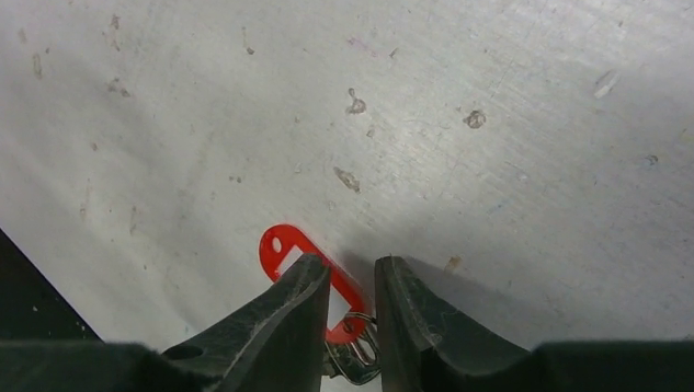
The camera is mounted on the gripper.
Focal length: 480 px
<question>Estimate the camera's range to the bench seen at <557, 108>.</question>
<answer>Around 11.8 cm</answer>
<question>what is distance of the point at <109, 182> to the camera</question>
<answer>Around 21.7 cm</answer>
<question>Estimate depth: the point at <667, 189>.</question>
<answer>Around 10.9 cm</answer>
<question>Estimate how far the point at <42, 2> lies from the bench seen at <557, 108> in the physical scene.</question>
<answer>Around 22.5 cm</answer>
<question>Tell me which of the point at <42, 2> and the point at <592, 32> sits nearer to the lens.</question>
<answer>The point at <592, 32></answer>
<question>In terms of distance from the camera, does the point at <123, 376> exceed the point at <321, 83>? Write 1 for yes and 0 for no.</question>
<answer>0</answer>
<question>What's the distance to the point at <156, 182> from the camera position?</question>
<answer>Around 20.1 cm</answer>
